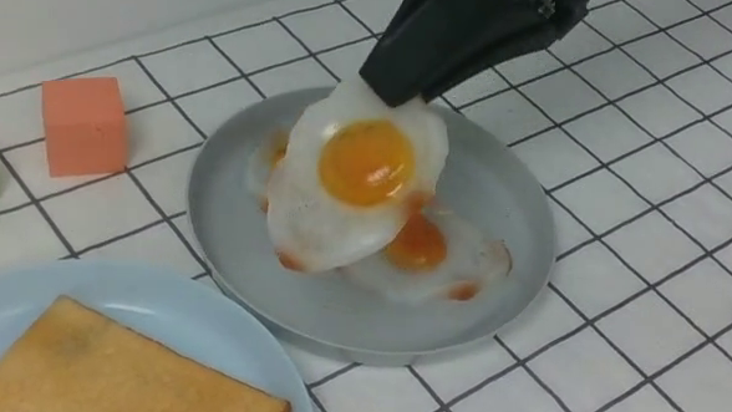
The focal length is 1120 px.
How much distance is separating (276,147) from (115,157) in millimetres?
84

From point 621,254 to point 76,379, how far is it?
0.289m

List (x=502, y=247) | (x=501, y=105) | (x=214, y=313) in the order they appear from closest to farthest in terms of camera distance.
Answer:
1. (x=214, y=313)
2. (x=502, y=247)
3. (x=501, y=105)

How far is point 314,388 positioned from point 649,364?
0.542 feet

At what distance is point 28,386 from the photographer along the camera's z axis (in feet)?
1.500

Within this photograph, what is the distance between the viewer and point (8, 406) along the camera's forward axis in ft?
1.475

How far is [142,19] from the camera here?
653mm

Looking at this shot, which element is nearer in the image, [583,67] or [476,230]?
[476,230]

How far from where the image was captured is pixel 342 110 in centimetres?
46.1

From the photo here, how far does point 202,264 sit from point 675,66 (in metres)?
0.361

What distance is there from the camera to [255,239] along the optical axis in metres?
0.556

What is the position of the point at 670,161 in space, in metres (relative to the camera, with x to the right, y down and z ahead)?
(0.181, -0.027, 0.661)

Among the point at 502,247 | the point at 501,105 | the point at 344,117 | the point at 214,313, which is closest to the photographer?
the point at 344,117

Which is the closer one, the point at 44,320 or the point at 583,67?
the point at 44,320

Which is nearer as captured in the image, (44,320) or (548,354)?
(44,320)

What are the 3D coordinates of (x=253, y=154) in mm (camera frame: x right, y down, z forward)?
(-60, -27, 596)

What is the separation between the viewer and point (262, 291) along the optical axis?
1.749 ft

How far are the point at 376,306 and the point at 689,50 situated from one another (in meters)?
0.339

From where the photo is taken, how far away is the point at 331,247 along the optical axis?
45.6 centimetres

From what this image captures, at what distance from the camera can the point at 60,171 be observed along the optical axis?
0.571 m

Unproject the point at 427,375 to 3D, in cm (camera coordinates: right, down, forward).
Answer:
(2.8, 7.7, 51.9)

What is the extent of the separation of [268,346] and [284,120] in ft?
0.535

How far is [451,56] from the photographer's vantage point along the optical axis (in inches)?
17.18
